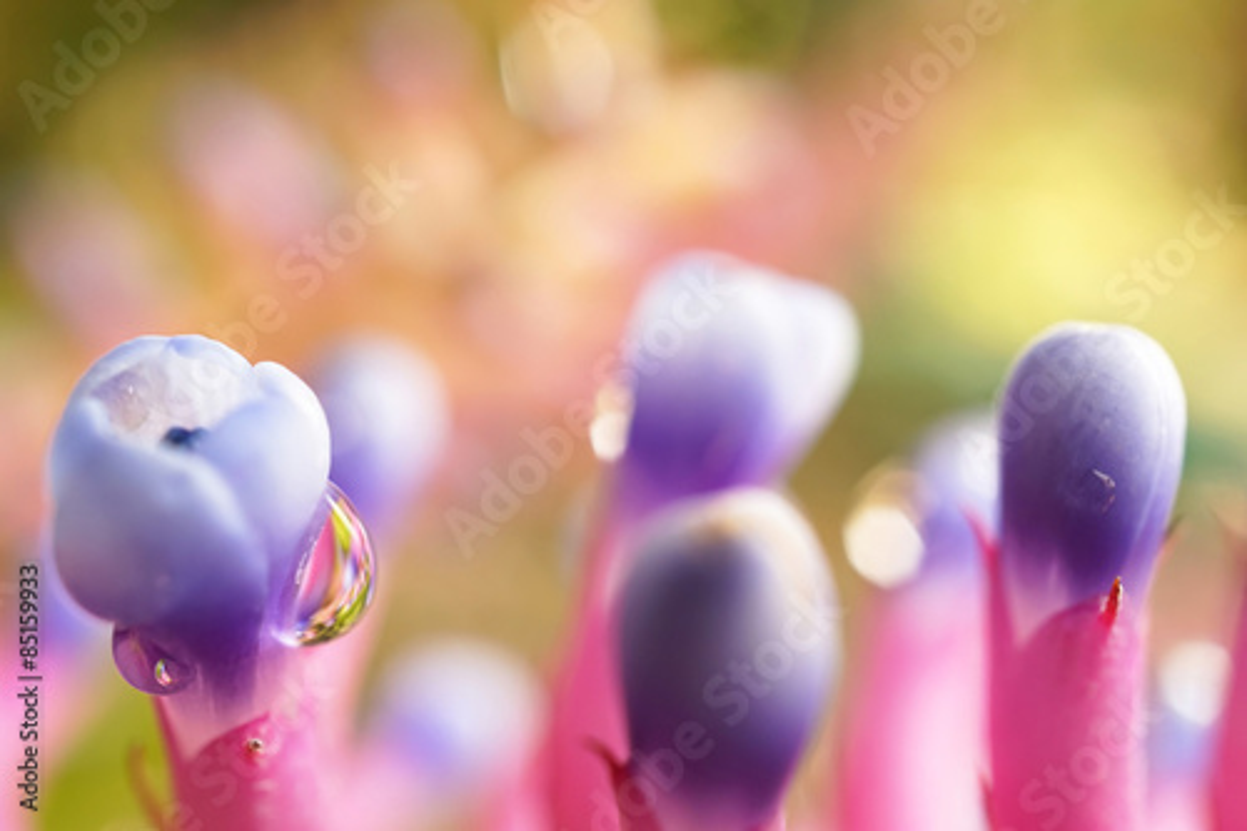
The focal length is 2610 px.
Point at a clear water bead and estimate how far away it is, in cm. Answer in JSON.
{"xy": [330, 580], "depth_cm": 5.4}
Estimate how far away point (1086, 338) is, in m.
0.055
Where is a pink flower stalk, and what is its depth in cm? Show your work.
Position in the image: (682, 442)
Opposite edges: (552, 812), (771, 273)
Apparent size = sqrt((771 - 552)^2 + (812 - 273)^2) = 582 px
Real size ≈ 1.4 cm
Depth = focal length * real size / apparent size = 2610 * 1.4 / 582 = 6.3 cm
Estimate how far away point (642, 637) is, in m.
0.053
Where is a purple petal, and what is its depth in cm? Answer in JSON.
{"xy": [1088, 462], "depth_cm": 5.5}
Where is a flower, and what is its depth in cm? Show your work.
Position in the image: (1076, 575)
Opposite edges: (1056, 824), (1101, 325)
Apparent size = sqrt((1101 - 1056)^2 + (824 - 325)^2) = 501 px
Real size ≈ 1.1 cm
Depth = focal length * real size / apparent size = 2610 * 1.1 / 501 = 5.7 cm
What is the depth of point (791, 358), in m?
0.063
